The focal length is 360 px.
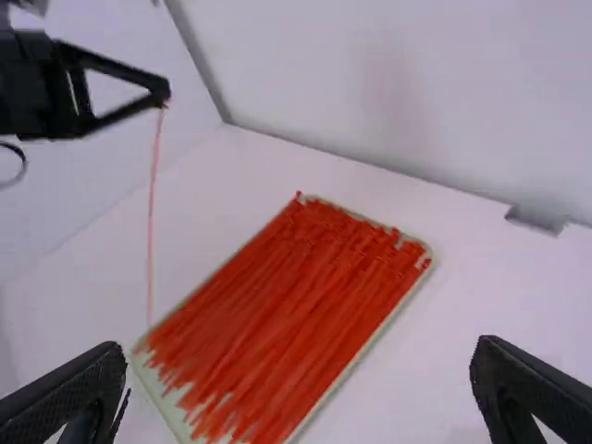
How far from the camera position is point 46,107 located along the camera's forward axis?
0.230m

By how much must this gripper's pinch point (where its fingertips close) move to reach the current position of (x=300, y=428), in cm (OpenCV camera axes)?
(0.2, 17.2, 27.3)

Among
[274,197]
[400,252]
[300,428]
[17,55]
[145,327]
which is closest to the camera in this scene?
[17,55]

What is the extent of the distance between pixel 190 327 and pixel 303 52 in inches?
18.95

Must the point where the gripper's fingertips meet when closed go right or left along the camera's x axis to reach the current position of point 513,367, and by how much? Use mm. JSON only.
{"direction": "right", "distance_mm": 46}

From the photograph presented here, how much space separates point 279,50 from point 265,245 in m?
0.364

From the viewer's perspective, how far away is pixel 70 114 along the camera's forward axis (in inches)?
9.59

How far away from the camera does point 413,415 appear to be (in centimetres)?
35.2

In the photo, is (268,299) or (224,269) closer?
(268,299)

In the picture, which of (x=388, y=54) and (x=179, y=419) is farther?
(x=388, y=54)

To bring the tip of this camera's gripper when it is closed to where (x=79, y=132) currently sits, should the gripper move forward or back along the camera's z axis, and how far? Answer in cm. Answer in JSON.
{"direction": "forward", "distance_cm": 15.5}

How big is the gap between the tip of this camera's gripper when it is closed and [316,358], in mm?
341

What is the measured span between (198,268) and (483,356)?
1.778 ft

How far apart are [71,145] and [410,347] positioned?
0.724 m

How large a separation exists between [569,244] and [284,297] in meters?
0.357

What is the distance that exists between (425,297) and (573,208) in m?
0.224

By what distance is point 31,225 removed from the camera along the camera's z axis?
719mm

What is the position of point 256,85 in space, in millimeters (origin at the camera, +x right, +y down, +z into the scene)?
(-87, -304, 781)

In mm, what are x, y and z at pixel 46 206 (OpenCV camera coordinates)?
(-506, -39, 725)

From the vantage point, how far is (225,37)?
75.0cm

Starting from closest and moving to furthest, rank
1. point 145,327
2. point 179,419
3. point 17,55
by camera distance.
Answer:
point 17,55, point 179,419, point 145,327

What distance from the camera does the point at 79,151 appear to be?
734mm

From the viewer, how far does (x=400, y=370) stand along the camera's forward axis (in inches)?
15.21

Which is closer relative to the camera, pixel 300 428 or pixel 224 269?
pixel 300 428

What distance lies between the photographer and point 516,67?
40.0 centimetres

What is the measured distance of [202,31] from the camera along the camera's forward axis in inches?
31.39

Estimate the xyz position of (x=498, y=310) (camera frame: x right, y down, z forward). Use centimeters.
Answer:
(22.3, 9.3, 40.0)
